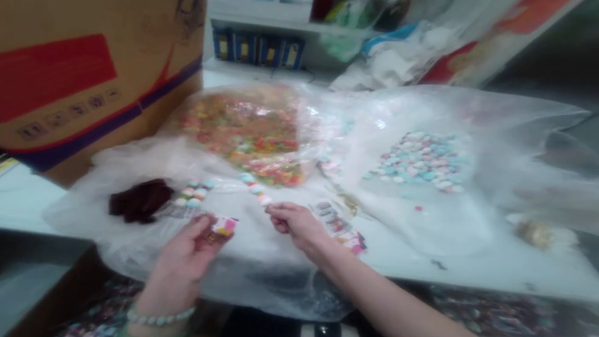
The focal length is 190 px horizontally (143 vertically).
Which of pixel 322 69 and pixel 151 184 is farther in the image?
pixel 322 69

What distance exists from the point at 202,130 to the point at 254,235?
45.7 centimetres

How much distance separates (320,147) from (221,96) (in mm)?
411

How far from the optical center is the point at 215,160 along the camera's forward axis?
1.634 feet

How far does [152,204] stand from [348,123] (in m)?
0.61

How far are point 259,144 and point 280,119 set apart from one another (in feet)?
0.54

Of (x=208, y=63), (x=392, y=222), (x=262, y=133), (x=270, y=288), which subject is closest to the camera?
(x=270, y=288)

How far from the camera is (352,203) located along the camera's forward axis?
544mm

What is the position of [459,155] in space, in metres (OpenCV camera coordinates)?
(0.508, -0.054, 0.724)

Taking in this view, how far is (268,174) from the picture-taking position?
1.713 ft

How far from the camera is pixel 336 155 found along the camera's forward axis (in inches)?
23.76

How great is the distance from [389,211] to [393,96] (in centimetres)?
46.5

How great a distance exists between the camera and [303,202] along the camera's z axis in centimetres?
50.3

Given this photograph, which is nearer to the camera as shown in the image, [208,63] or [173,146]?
[173,146]

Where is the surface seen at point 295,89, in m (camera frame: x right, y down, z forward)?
(-0.017, -0.388, 0.724)

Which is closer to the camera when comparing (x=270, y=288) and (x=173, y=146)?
(x=270, y=288)

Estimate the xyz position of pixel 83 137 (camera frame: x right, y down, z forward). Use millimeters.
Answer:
(-415, -80, 308)

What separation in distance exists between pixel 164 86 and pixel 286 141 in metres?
0.41

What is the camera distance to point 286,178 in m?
0.53

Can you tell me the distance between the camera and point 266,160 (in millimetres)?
549

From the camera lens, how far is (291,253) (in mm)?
370

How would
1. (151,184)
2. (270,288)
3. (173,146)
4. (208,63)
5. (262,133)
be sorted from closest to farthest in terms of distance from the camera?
(270,288)
(151,184)
(173,146)
(262,133)
(208,63)

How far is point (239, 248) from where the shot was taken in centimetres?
35.8
